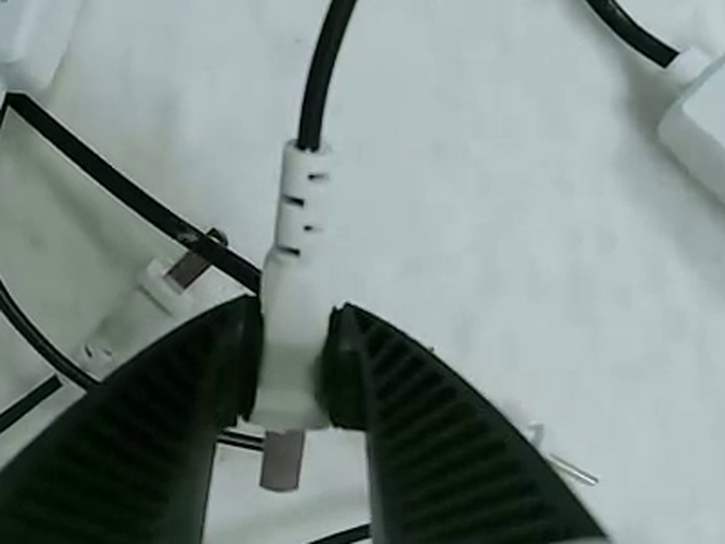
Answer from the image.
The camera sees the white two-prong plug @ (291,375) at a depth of 135 mm.
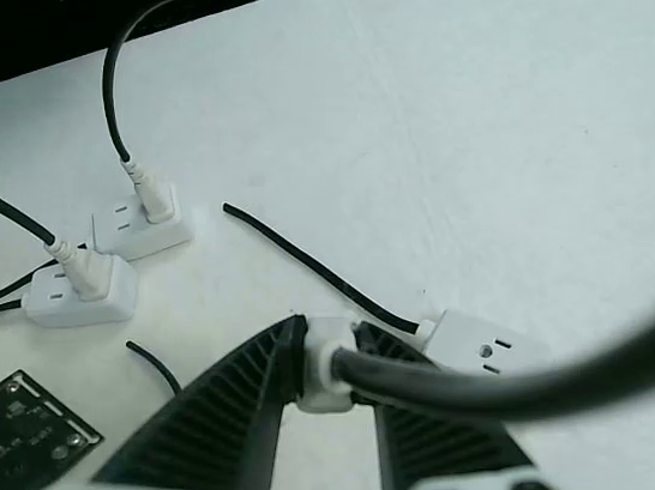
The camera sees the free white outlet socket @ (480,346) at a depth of 220 mm.
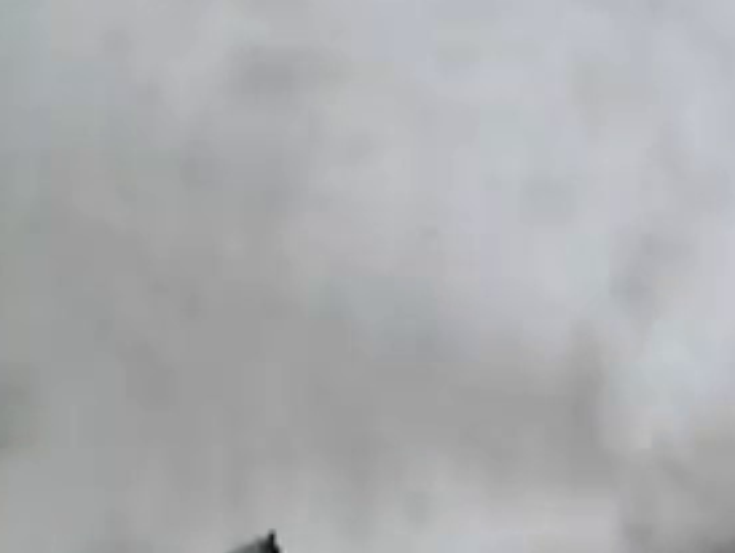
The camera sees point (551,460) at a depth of 139 mm.
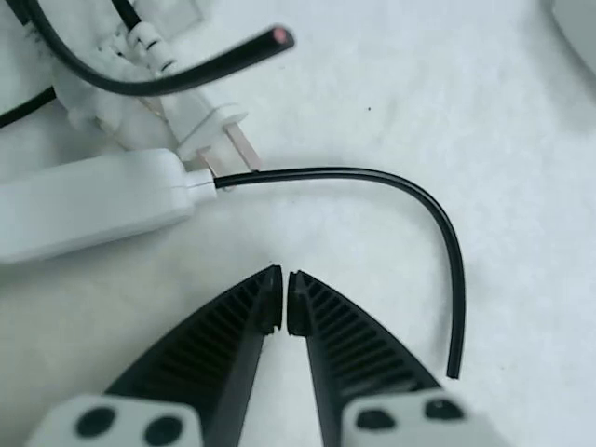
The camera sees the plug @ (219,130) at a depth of 128 mm.
